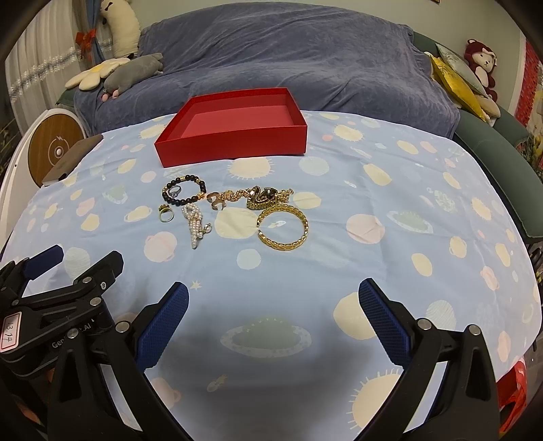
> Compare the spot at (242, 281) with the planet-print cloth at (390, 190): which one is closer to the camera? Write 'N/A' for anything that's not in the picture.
The spot at (242, 281)
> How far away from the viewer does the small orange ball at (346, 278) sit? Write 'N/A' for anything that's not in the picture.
N/A
